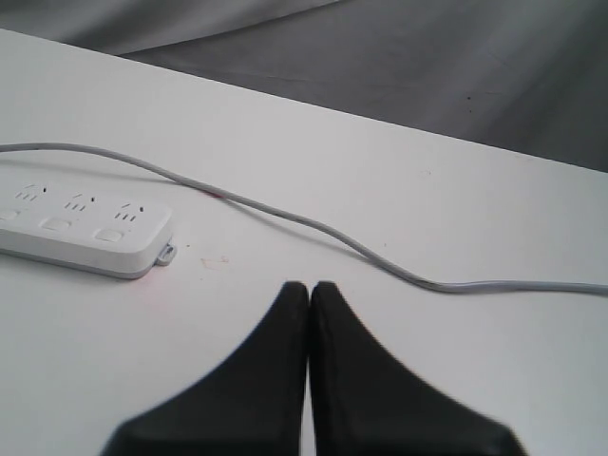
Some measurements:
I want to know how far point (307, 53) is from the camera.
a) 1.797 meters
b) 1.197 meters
b)
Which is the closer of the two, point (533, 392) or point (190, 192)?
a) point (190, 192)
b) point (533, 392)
b)
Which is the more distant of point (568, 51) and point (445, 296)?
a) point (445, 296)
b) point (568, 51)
b)
